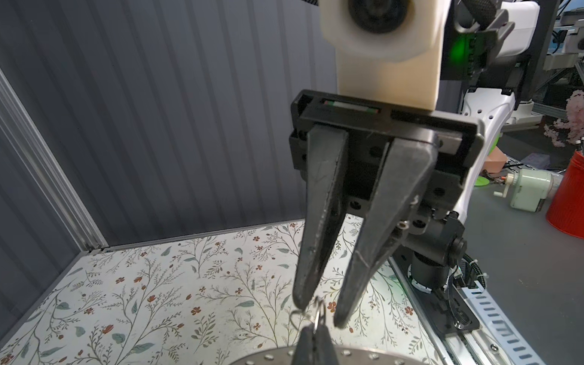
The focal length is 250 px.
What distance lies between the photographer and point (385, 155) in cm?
11.9

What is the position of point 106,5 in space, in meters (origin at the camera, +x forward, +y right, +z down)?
(0.511, -0.336, -0.303)

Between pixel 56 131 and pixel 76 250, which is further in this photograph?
pixel 76 250

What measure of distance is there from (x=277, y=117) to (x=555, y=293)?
0.623 m

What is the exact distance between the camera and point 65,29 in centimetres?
52.5

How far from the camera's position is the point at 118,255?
633 mm

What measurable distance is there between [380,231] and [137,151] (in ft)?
2.186

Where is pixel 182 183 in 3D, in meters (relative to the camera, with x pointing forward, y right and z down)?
(0.671, -0.275, 0.005)

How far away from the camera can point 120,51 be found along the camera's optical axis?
54.3 centimetres

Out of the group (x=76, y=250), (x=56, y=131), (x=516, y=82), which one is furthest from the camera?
(x=76, y=250)

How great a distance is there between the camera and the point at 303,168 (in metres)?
0.166

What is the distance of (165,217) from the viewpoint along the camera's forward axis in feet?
2.333

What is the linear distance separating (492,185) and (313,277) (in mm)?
801

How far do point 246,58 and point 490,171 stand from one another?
2.442 feet

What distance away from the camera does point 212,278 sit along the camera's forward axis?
529 millimetres

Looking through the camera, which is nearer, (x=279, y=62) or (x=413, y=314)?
(x=413, y=314)

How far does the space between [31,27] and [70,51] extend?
6.2 centimetres

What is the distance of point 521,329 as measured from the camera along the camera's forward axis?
0.348m

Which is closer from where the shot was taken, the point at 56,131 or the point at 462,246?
the point at 462,246

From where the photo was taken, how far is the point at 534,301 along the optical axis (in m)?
0.380

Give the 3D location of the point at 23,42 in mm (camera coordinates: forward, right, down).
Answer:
(533, -501, -243)

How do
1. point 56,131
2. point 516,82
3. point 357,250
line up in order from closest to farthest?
point 357,250 → point 516,82 → point 56,131
